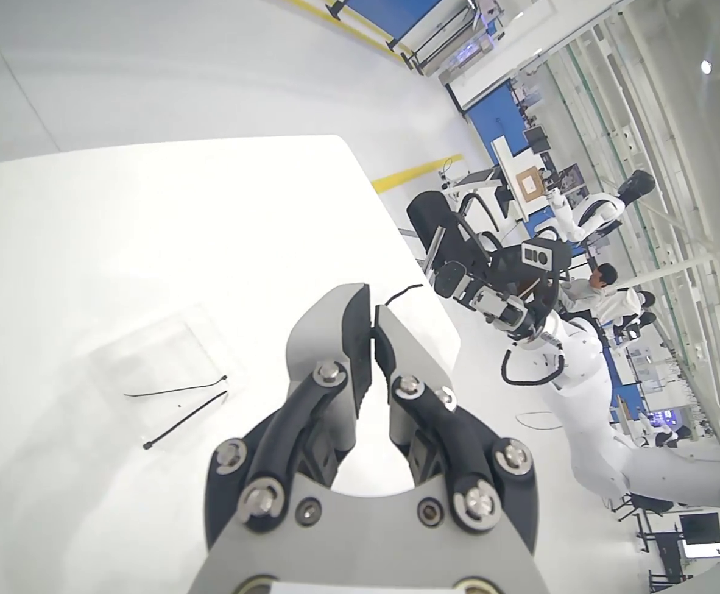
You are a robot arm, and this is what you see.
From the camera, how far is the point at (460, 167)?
3.990 m from the camera.
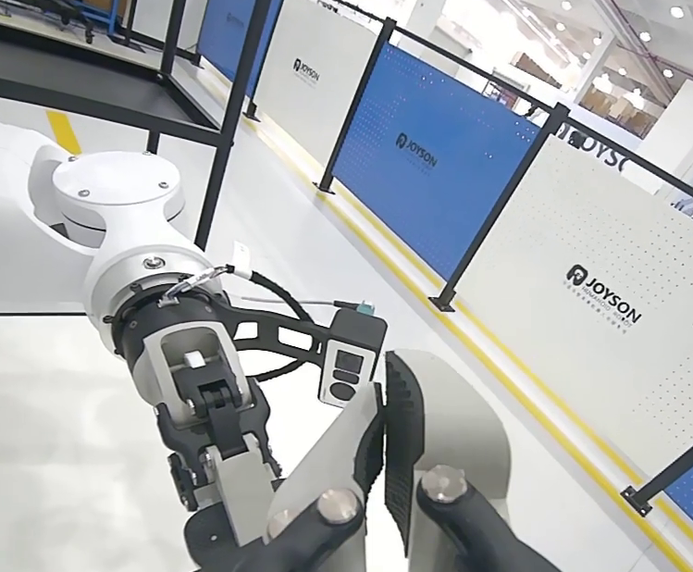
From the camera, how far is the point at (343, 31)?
2.455 m from the camera.
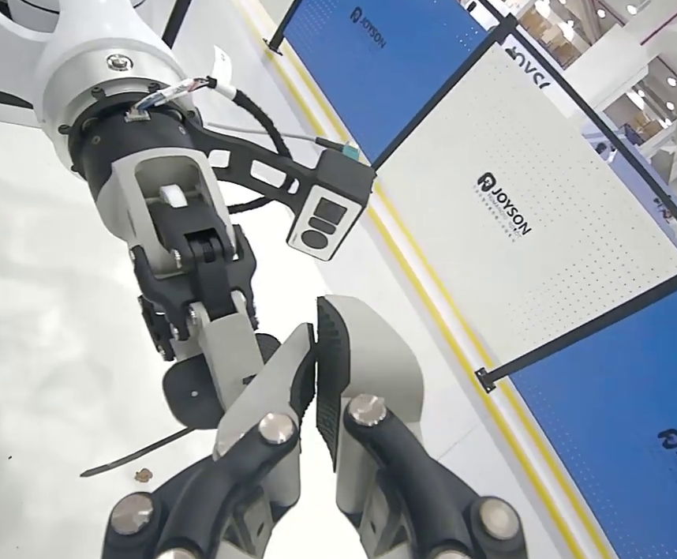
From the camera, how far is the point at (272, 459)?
0.079 m from the camera.
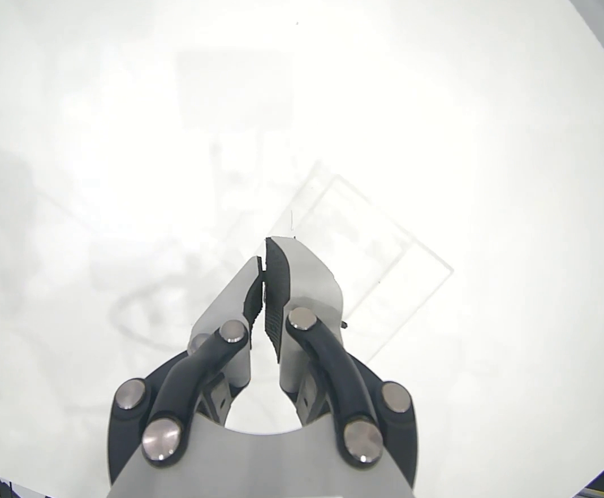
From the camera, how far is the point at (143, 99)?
0.150 m from the camera.
